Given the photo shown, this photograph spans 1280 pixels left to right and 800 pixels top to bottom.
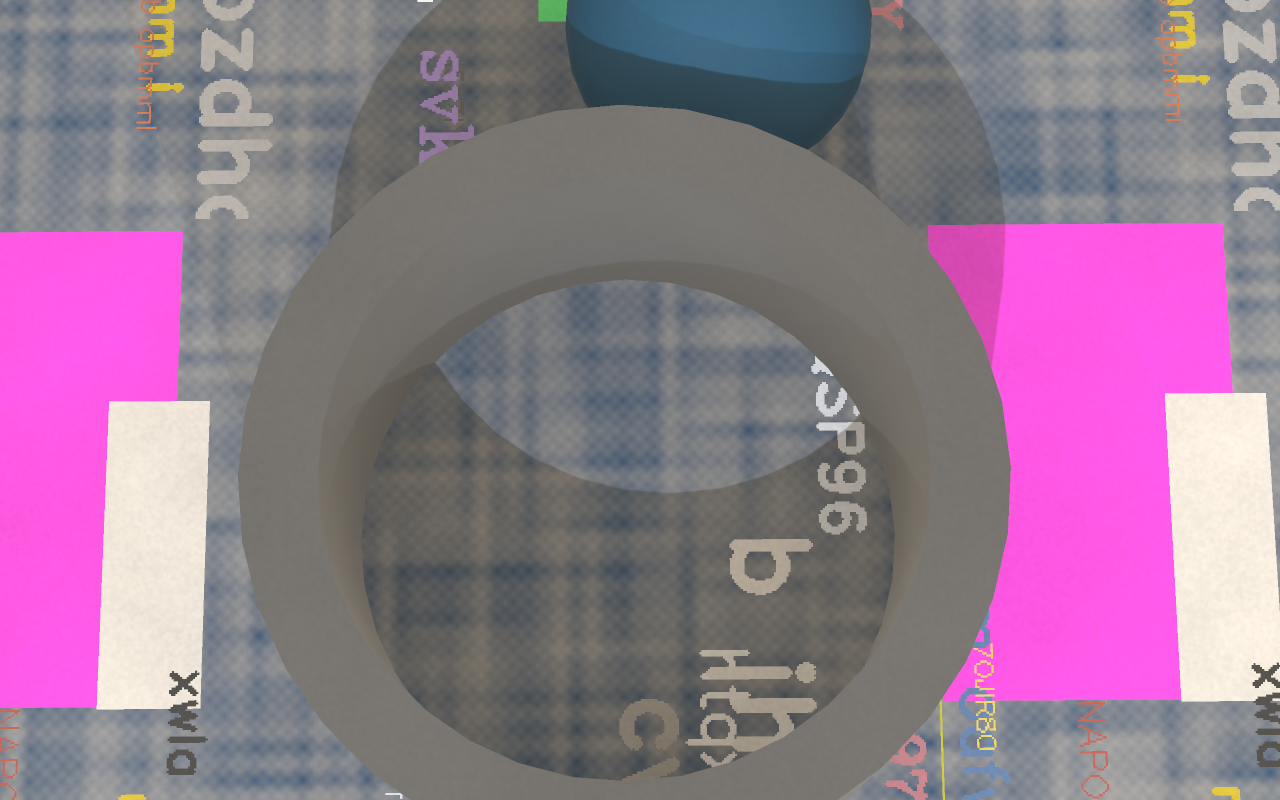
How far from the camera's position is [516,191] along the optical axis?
0.320m

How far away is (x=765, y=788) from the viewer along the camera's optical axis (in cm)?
30.4

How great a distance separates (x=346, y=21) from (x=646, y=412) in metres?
0.075

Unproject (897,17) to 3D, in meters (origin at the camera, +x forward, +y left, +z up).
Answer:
(0.376, -0.038, 0.057)

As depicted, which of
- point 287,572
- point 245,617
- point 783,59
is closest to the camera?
point 287,572

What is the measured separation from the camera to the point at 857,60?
34.5 centimetres

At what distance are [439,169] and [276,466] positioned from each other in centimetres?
4.3

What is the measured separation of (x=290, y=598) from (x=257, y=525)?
1.0 centimetres

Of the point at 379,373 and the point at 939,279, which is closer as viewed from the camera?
the point at 939,279

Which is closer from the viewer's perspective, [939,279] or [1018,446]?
[939,279]

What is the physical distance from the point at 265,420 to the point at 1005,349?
0.368 feet

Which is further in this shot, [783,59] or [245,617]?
[245,617]

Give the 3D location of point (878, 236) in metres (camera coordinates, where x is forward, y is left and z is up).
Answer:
(0.319, -0.030, 0.021)

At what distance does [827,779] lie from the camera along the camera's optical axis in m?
0.304

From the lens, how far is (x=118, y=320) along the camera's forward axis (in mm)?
367

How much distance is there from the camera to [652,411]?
36.3 cm

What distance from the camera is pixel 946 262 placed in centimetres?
36.8

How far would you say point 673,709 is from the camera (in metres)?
0.354

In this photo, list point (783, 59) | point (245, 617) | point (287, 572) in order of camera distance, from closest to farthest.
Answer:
point (287, 572), point (783, 59), point (245, 617)

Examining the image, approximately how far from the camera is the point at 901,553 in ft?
1.134

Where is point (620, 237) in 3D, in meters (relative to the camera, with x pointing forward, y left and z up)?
(0.346, 0.003, 0.022)

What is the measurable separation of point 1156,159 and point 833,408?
0.061m

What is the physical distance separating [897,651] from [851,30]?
3.46 inches
